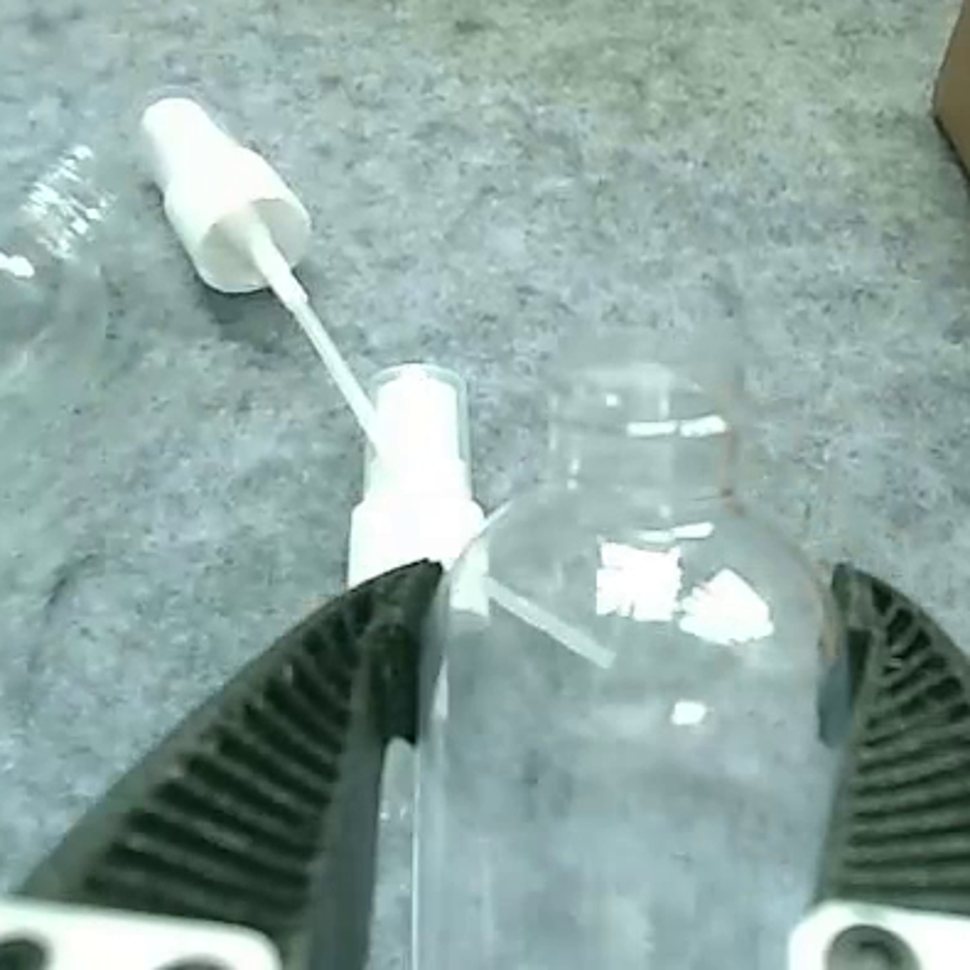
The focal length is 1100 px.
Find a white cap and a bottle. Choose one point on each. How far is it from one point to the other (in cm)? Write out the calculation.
White cap: at (212, 182), depth ≈ 20.3 cm
Bottle: at (639, 681), depth ≈ 10.6 cm
Difference across the image ≈ 9.7 cm
Depth difference = 20.3 - 10.6 = 9.7 cm
Total distance = √(difference across the image² + depth difference²) = √(9.7² + 9.7²) = 13.7 cm
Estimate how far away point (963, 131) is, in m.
0.23
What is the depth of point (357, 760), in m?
0.10
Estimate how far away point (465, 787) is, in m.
0.11
